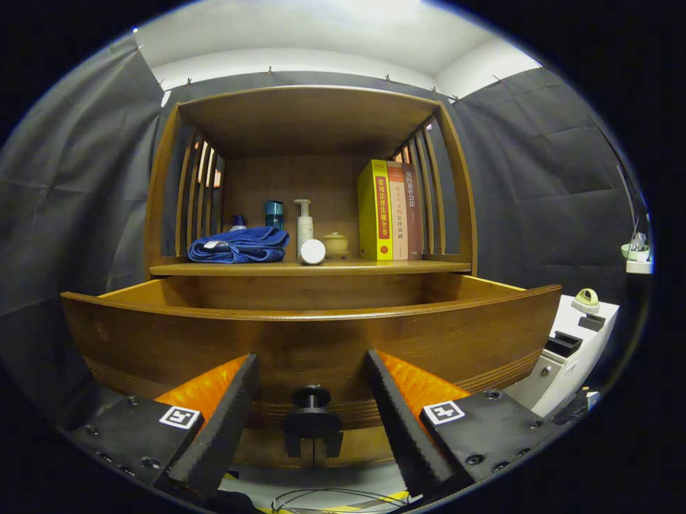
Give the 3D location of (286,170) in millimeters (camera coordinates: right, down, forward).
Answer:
(-168, -309, 668)

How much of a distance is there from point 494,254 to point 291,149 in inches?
48.65

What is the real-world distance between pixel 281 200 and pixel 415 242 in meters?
0.404

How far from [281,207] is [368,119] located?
36.7 centimetres

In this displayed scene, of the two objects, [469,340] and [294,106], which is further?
[294,106]

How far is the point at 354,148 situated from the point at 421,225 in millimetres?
335

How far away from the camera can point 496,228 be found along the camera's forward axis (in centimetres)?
118.8

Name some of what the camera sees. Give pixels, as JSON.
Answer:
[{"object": "dark knob", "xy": [311, 411]}, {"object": "small white jar", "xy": [312, 252]}, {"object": "blue towel", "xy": [238, 244]}]

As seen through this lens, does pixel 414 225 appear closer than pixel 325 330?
No

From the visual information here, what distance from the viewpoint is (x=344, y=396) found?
6.01 inches

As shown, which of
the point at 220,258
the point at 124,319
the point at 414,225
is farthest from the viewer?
the point at 414,225

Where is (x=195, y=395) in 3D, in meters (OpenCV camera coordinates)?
(-0.068, 0.076, 0.076)

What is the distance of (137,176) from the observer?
76.3 cm

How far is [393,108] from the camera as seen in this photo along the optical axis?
1.341 feet

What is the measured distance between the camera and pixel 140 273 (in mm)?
764

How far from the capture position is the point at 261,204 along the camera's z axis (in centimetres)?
65.3

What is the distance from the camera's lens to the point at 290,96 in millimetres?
352

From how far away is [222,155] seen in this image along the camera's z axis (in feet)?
1.924
